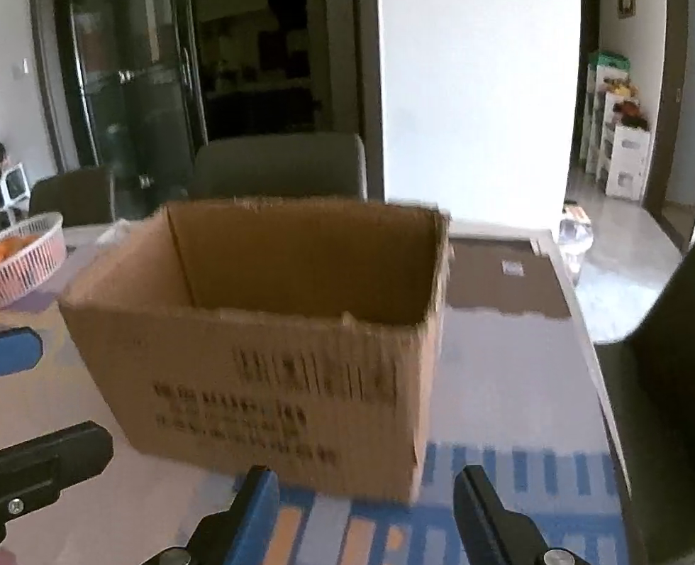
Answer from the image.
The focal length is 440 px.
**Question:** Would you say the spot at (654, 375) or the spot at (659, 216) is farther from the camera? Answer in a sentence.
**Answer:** Between the spot at (654, 375) and the spot at (659, 216), the more distant from the lens is the spot at (659, 216).

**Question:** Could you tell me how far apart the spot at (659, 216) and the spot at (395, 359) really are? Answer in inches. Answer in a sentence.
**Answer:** The vector from the spot at (659, 216) to the spot at (395, 359) has a length of 138.4 in.

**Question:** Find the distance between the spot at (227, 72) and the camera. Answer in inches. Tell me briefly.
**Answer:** The depth at the spot at (227, 72) is 119.1 in.

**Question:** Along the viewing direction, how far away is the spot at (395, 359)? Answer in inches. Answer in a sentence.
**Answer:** Looking through the camera, the spot at (395, 359) is about 7.4 in away.

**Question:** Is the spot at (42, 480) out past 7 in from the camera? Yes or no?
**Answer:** no

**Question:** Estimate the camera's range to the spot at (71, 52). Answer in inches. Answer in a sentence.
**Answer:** The spot at (71, 52) appears at a camera distance of 59.8 in.

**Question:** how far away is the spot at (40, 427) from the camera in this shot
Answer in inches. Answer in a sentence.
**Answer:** The z-distance from the camera to the spot at (40, 427) is 13.4 in.

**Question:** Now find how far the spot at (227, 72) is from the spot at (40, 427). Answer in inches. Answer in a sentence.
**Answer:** The estimated distance from the spot at (227, 72) to the spot at (40, 427) is 129.1 in.

